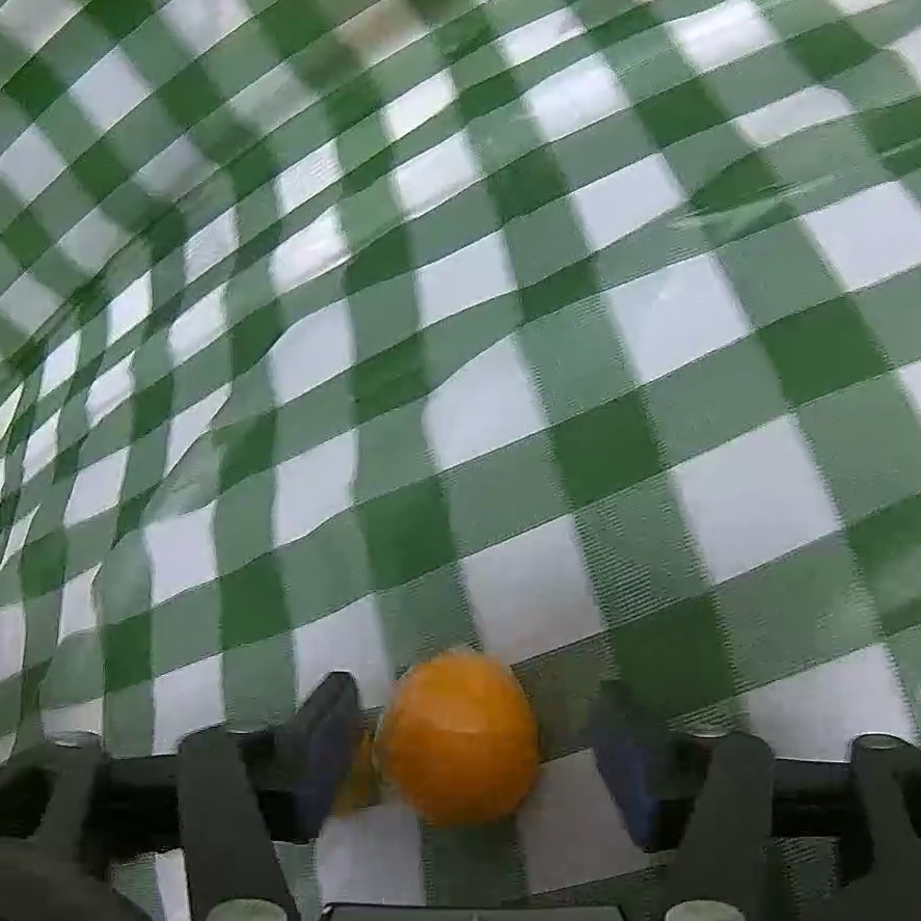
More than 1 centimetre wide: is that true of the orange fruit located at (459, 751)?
yes
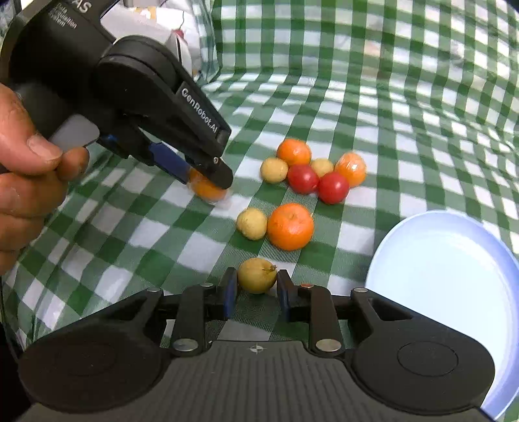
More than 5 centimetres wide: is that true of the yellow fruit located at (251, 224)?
no
